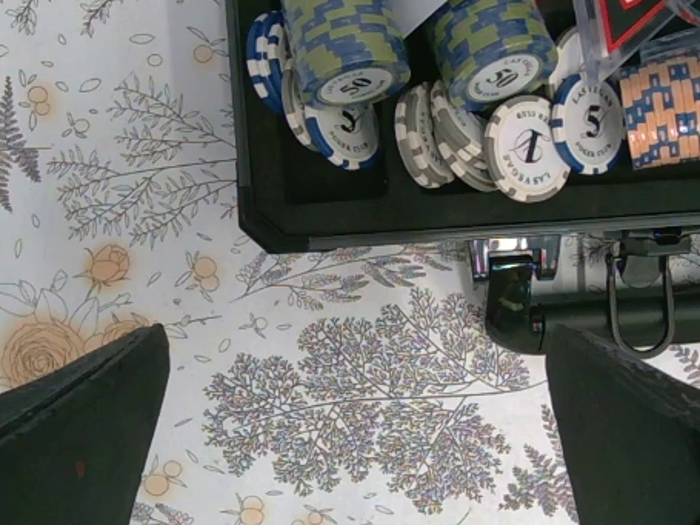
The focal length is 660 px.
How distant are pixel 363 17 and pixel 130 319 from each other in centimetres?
17.8

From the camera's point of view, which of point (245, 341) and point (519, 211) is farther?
point (245, 341)

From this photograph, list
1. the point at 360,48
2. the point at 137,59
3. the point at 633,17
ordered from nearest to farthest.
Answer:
1. the point at 360,48
2. the point at 633,17
3. the point at 137,59

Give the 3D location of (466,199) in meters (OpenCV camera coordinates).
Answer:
(0.045, -0.024, 0.253)

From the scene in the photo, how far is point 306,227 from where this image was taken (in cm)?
25.5

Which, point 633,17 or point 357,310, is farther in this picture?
point 357,310

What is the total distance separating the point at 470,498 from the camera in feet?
1.030

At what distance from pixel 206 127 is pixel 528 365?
0.610 feet

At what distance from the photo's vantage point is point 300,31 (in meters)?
0.223

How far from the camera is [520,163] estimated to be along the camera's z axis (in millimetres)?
243

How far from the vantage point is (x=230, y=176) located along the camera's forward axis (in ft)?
1.005

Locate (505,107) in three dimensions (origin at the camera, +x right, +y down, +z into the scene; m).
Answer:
(0.057, -0.057, 0.240)

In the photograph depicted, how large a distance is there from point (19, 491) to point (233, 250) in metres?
0.225

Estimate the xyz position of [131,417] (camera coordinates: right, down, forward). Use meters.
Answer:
(-0.041, 0.029, 0.126)

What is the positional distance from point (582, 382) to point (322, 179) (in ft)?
0.512

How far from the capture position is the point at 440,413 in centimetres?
31.1

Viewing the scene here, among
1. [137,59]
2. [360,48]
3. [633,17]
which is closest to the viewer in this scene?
[360,48]

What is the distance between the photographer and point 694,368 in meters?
0.308

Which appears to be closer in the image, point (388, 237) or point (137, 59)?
point (388, 237)

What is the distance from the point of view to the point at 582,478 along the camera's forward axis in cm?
12.6

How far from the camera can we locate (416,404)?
31.1 centimetres

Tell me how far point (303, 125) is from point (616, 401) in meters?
0.169

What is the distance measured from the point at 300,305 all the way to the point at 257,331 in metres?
0.024
